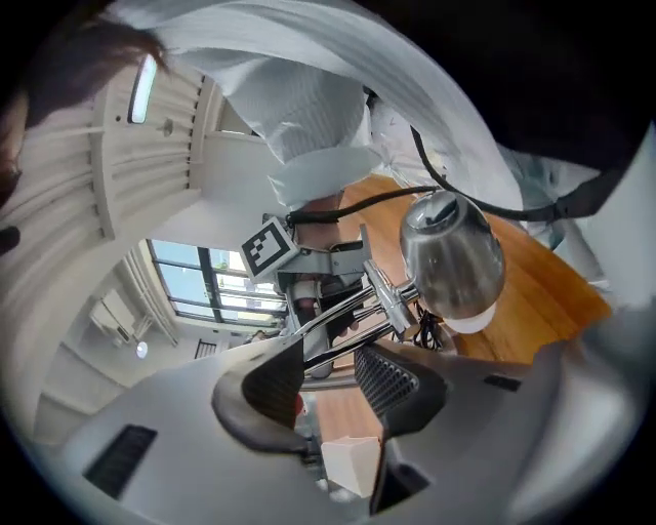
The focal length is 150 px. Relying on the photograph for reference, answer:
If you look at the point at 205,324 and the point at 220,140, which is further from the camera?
the point at 205,324

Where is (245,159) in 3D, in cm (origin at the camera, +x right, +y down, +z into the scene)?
(-154.1, -190.9, 243.9)

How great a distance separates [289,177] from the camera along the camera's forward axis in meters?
0.16

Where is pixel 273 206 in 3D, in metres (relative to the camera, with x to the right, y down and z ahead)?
(-1.127, -1.123, 3.071)

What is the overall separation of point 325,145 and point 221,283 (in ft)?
17.58

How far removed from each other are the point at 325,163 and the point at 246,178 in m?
3.30

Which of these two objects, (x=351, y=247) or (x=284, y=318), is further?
(x=284, y=318)

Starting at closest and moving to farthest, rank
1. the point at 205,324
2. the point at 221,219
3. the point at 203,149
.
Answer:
the point at 203,149 < the point at 221,219 < the point at 205,324

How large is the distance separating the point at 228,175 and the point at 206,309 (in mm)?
4771

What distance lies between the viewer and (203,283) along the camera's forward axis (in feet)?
13.35

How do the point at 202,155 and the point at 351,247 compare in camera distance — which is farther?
the point at 202,155

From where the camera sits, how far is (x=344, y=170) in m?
0.16

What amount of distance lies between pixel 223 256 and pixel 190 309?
3093 mm

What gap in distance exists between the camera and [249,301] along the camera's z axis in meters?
5.00

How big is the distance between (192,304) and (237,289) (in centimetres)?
205.1

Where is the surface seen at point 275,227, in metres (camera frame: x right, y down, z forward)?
(-0.060, -0.038, 0.175)

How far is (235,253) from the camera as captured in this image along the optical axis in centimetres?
384.1

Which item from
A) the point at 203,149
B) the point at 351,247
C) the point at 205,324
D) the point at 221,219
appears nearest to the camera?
the point at 351,247

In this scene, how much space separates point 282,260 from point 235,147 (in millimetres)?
3406

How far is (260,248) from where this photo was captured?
0.554ft

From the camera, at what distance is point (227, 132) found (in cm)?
206.6

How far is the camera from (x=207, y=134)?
196.5cm

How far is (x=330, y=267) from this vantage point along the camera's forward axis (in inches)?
6.74
